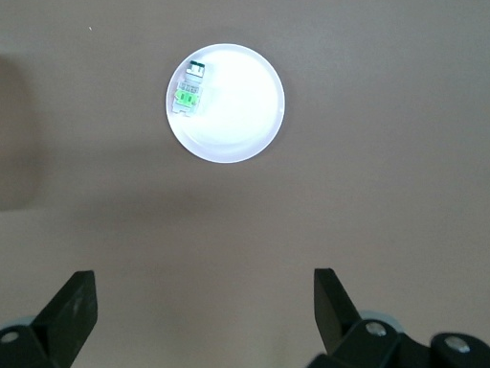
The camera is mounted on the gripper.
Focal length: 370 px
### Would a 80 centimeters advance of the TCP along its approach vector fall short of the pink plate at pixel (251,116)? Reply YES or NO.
NO.

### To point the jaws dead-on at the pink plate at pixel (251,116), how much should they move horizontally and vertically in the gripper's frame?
Move 4.9 centimeters right and 4.9 centimeters up.

